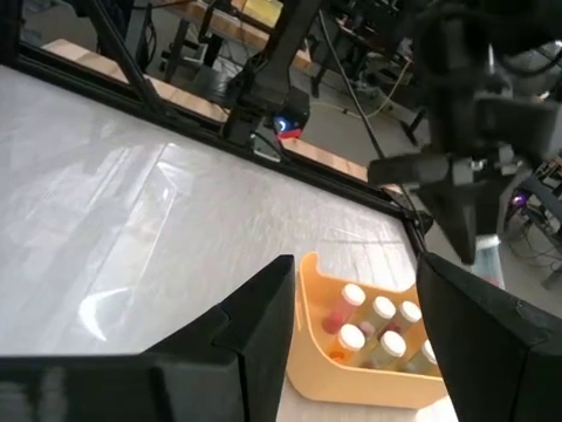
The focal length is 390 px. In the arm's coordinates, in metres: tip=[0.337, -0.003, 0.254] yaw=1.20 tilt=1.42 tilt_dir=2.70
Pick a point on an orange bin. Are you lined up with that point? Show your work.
Orange bin: pixel (354, 352)
Going straight down, the gripper lands: below the picture
Gap right in the picture ≈ 0.115 m
Gap up in the picture ≈ 0.162 m
Picture right, in the arm's axes = (cos(yaw), sin(yaw)) = (cos(1.20), sin(1.20)) = (0.362, 0.932)
Picture up, in the arm's axes = (-sin(yaw), cos(yaw)) = (-0.932, 0.362)
Move = gap right × picture right + gap up × picture up = 0.115 × (0.362, 0.932) + 0.162 × (-0.932, 0.362) = (-0.109, 0.166) m
Goal = tip + move = (0.337, -0.003) + (-0.109, 0.166) = (0.228, 0.163) m
Distance to move = √((-0.109)² + 0.166²) = 0.199 m
Lined up (within 0.02 m)? 0.199 ≥ 0.02, so no
